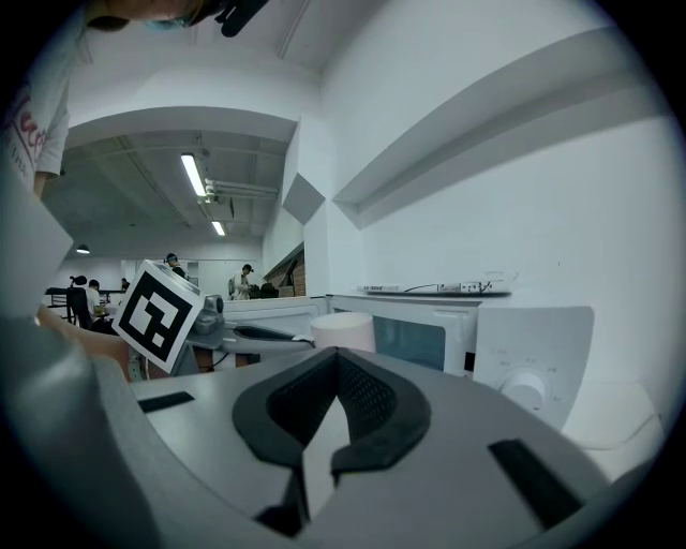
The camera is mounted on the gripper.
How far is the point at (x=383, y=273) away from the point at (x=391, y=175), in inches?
17.5 in
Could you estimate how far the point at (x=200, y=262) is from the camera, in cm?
It's 420.2 cm away.
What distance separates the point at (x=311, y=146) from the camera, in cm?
I'd say 81.5 cm.
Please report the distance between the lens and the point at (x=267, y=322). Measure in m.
It's roughly 0.341 m from the lens.
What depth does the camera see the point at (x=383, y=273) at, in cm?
74.2 cm.
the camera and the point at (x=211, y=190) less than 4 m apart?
Yes
